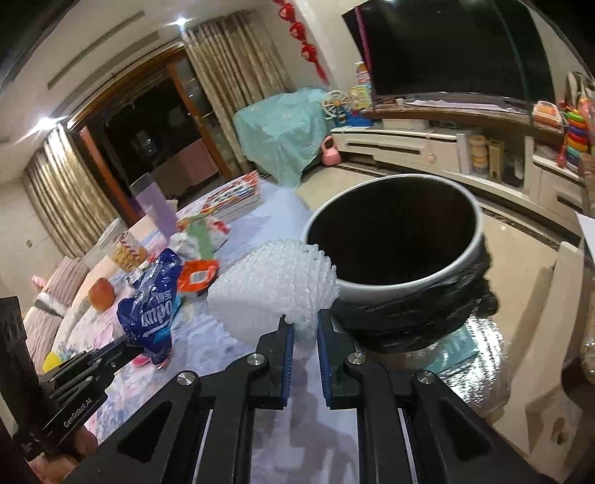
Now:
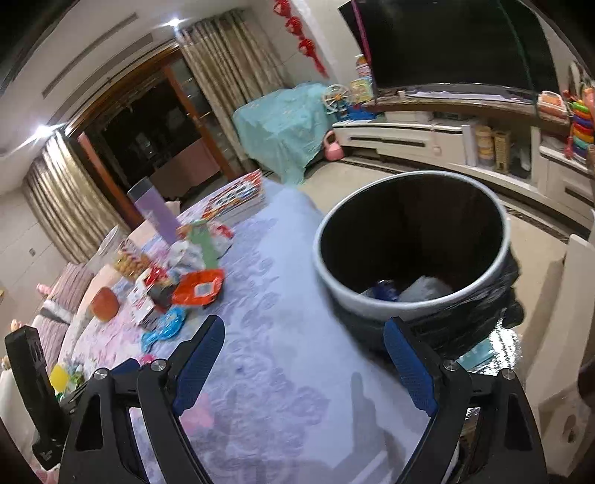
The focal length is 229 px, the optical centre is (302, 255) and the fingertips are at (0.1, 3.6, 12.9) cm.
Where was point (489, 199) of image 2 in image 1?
[466, 200]
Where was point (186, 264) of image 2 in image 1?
[184, 254]
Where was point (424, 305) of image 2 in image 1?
[395, 287]
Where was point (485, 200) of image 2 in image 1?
[462, 200]
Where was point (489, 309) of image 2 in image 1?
[459, 296]
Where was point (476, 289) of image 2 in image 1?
[445, 275]
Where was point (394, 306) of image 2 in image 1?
[365, 288]
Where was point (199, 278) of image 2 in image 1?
[195, 266]
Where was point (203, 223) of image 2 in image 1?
[202, 217]
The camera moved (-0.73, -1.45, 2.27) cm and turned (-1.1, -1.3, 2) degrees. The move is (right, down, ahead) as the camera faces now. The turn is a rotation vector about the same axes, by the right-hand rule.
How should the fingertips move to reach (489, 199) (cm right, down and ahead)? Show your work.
Same point in image 1: (466, 200)
Lens distortion: too large to triangulate
Estimated depth ≈ 16.6 cm
Right of the camera ≈ 18.6 cm
Down from the camera ≈ -5.6 cm
Offset = (right, down, depth) − fingertips = (18.6, -5.6, 16.6) − (0.1, 3.6, 12.9) = (18.5, -9.2, 3.7) cm
If I closed now, would that point be between the fingertips? no
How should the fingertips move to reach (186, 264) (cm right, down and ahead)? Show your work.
Same point in image 1: (184, 254)
Lens distortion: too large to triangulate
Estimated depth ≈ 28.4 cm
Right of the camera ≈ -15.7 cm
Down from the camera ≈ 1.2 cm
Offset = (right, down, depth) − fingertips = (-15.7, 1.2, 28.4) − (0.1, 3.6, 12.9) = (-15.8, -2.4, 15.5) cm
If I closed now, would that point be between the fingertips? no
